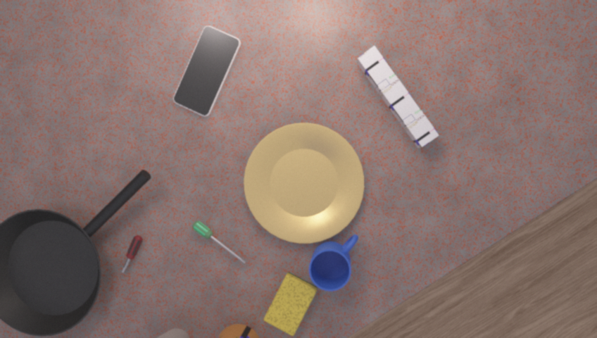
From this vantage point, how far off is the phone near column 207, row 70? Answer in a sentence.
The camera is 92.8 cm from the phone near column 207, row 70.
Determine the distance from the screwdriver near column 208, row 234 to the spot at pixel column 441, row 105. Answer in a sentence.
They're about 48.8 cm apart.
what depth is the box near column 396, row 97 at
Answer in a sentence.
The camera is 86.0 cm from the box near column 396, row 97.
